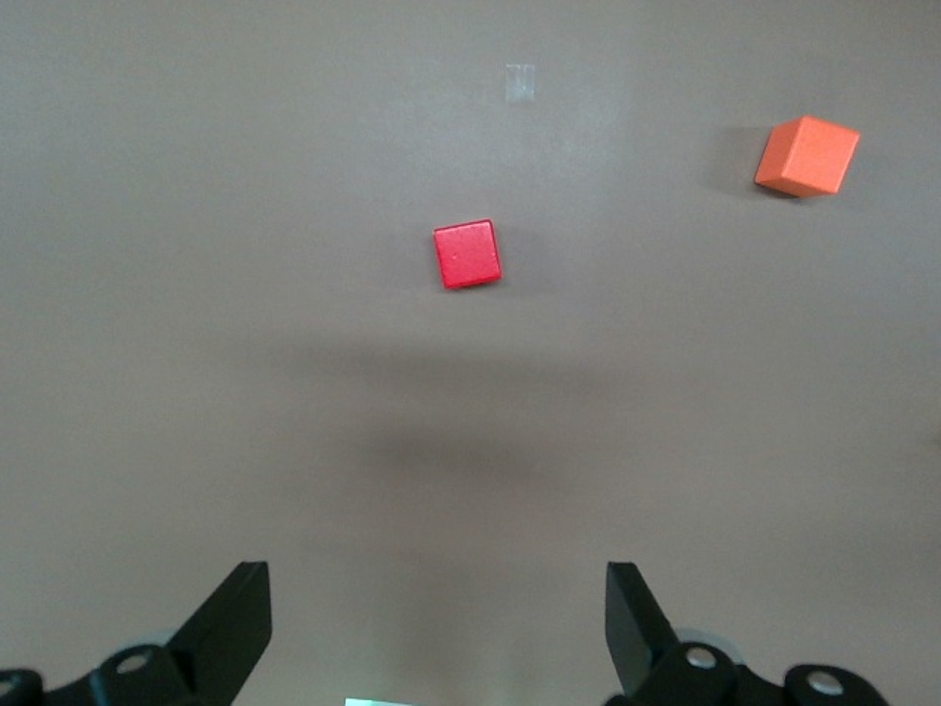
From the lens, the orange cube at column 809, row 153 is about 17.8 inches away.
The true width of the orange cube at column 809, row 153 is 2.6 inches.
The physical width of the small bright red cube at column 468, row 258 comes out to 1.9 inches.
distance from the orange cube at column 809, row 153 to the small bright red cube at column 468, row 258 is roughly 11.2 inches
